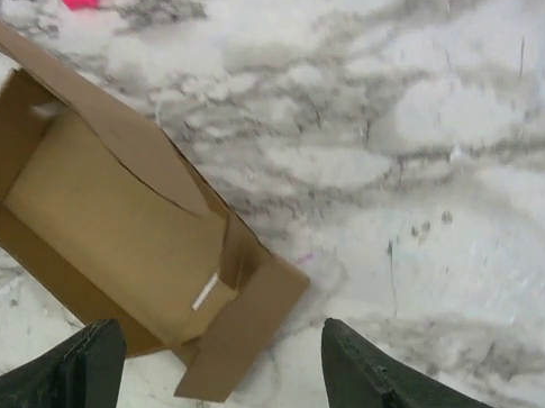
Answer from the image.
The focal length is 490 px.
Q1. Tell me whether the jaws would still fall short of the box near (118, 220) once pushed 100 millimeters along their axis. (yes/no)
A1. Yes.

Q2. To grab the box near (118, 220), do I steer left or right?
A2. Left.

